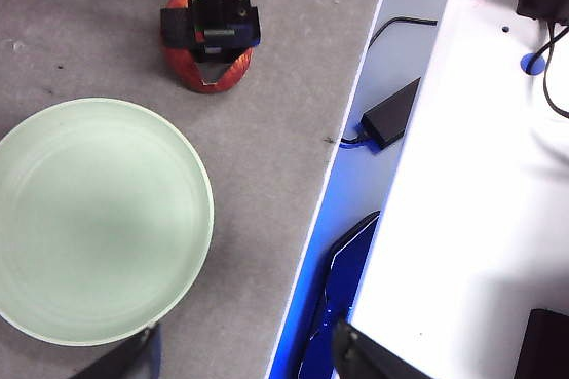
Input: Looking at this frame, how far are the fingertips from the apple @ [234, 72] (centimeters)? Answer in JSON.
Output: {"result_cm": 28.5}
